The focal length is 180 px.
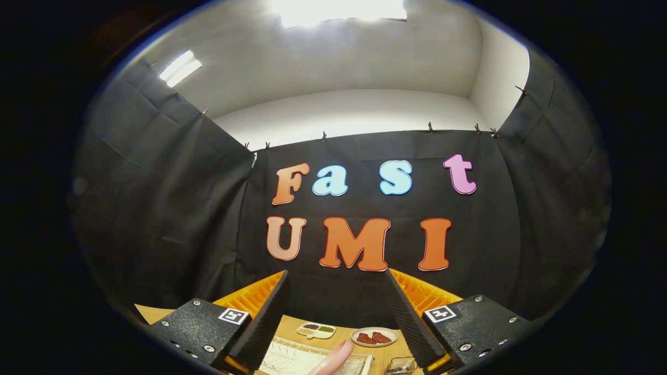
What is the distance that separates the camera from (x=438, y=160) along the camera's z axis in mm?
880

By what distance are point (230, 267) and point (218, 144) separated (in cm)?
103.5

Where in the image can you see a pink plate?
(330, 360)

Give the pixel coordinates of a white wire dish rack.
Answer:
[301, 364]

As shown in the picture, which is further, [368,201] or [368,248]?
[368,201]

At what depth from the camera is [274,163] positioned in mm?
1353

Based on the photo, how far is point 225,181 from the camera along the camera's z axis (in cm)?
115.6

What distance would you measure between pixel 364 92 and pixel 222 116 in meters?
2.445

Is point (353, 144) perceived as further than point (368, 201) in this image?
Yes

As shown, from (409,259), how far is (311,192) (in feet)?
2.277

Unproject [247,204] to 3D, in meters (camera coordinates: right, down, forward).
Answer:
(-0.641, 0.137, 1.245)

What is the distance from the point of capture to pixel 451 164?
0.837 m

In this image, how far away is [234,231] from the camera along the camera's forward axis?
1106 mm

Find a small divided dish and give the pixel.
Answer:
(316, 329)

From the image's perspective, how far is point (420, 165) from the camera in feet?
2.974

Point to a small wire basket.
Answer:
(399, 370)

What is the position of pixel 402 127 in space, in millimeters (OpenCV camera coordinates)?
(631, -643, 1507)

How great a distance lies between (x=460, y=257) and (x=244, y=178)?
1.538m

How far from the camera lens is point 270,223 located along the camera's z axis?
1081 mm

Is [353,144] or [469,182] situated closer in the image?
[469,182]

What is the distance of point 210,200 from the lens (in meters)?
1.000
